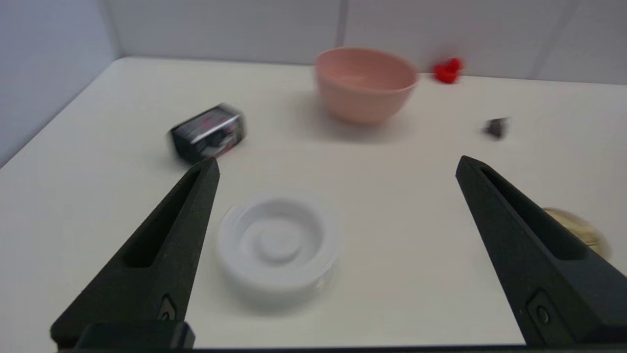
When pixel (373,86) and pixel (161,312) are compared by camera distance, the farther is pixel (373,86).
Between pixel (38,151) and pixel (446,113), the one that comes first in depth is pixel (38,151).
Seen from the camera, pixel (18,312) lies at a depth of 23.8 cm.
